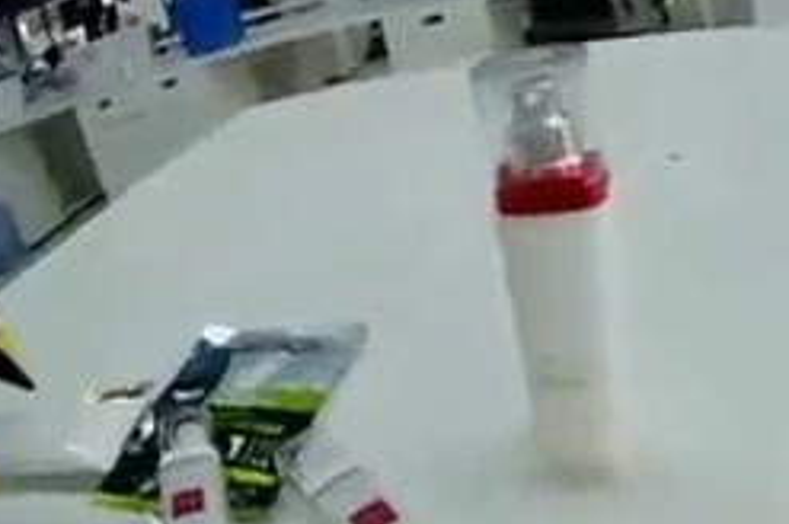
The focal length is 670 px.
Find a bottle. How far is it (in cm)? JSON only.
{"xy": [551, 170], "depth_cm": 20.4}
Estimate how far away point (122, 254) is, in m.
0.663
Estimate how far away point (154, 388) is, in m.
0.411
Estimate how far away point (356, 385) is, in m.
0.358
